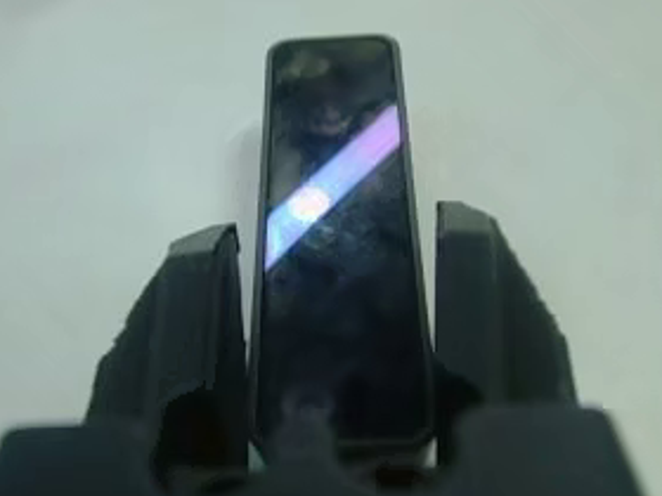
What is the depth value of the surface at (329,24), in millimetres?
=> 186 millimetres from the camera.
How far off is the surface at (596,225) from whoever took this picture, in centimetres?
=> Somewhere near 14.8 centimetres.
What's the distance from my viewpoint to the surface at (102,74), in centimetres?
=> 17.2 centimetres.
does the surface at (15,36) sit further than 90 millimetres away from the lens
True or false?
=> True
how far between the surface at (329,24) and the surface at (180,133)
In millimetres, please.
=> 54 millimetres or so.
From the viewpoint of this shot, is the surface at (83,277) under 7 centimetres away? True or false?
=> False
